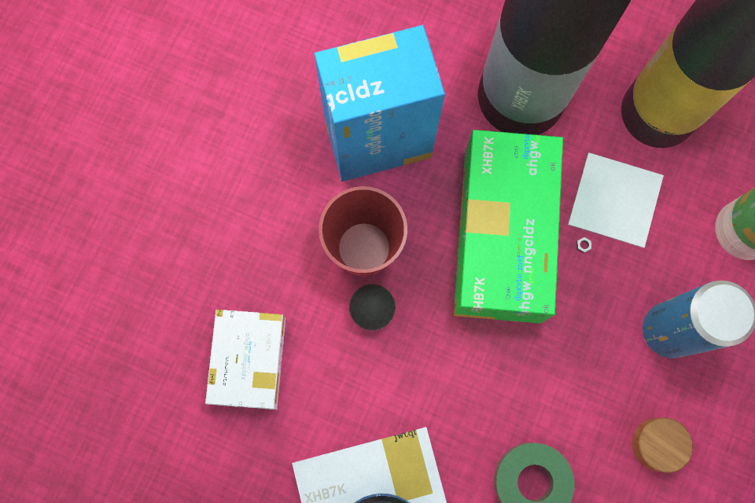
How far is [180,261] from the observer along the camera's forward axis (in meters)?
0.828

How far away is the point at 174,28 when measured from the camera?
2.871 ft

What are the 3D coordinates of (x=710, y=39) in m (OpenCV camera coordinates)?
(0.254, -0.162, 0.660)

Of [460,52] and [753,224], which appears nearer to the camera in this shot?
[753,224]

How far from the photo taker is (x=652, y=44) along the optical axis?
0.874m

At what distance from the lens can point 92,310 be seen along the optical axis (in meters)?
0.819

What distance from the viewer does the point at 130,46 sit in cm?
87.1

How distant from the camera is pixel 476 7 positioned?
881mm

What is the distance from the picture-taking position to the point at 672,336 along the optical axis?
2.438ft

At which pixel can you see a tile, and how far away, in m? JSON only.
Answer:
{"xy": [616, 200], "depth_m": 0.839}

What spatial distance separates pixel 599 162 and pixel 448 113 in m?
0.155

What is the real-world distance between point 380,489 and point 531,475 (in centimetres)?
13.9

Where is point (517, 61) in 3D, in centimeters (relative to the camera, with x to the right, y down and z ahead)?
(11.4, -15.5, 70.6)

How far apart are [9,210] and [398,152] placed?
381 mm

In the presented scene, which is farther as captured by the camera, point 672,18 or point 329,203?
point 672,18

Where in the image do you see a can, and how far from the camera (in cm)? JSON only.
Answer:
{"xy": [700, 321], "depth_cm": 68.5}

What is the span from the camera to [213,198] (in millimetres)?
841

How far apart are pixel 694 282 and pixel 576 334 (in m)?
0.126

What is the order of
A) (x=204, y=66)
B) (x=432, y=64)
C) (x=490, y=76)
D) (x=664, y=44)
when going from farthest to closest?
(x=204, y=66)
(x=490, y=76)
(x=664, y=44)
(x=432, y=64)
